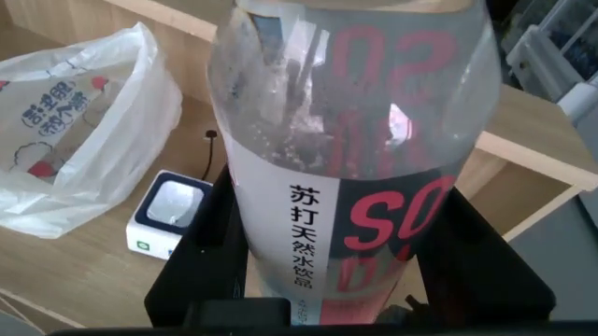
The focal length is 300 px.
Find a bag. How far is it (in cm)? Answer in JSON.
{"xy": [92, 97], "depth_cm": 54.8}
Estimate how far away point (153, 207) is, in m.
0.44
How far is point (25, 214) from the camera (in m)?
0.38
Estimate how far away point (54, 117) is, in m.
0.50
